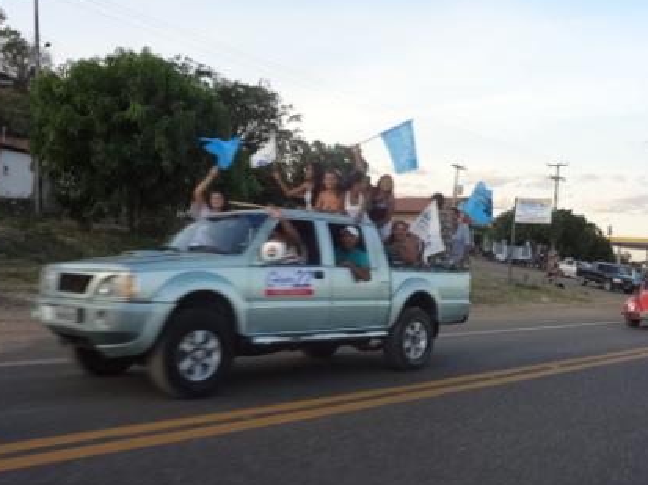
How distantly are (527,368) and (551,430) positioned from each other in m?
3.69

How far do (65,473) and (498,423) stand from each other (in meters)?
3.52

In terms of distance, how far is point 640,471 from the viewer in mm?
4826

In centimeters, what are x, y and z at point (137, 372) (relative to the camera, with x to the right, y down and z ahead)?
(-193, 135, 765)

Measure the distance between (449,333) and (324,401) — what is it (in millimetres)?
7557

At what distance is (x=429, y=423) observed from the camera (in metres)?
6.02

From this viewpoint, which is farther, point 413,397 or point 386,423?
point 413,397

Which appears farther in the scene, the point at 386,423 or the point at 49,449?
the point at 386,423

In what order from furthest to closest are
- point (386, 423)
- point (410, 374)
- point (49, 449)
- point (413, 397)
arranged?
point (410, 374), point (413, 397), point (386, 423), point (49, 449)

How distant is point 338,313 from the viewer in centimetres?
785

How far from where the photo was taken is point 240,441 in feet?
16.8

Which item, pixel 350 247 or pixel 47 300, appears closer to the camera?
pixel 47 300

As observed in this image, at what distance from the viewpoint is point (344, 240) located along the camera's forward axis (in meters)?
8.09

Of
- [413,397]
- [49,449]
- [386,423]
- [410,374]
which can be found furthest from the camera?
[410,374]

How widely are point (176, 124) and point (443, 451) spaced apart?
83.2ft

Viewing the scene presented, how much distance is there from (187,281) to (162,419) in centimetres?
130

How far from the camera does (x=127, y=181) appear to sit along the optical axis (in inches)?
1163

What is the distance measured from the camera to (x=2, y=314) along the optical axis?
1292 cm

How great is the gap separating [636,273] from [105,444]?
52360 millimetres

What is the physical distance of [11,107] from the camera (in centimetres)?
5347

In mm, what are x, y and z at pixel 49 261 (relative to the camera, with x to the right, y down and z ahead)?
(-8511, 599, 23221)

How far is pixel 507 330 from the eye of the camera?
15.6 meters

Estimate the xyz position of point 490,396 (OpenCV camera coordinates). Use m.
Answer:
(1.68, 1.55, 7.34)
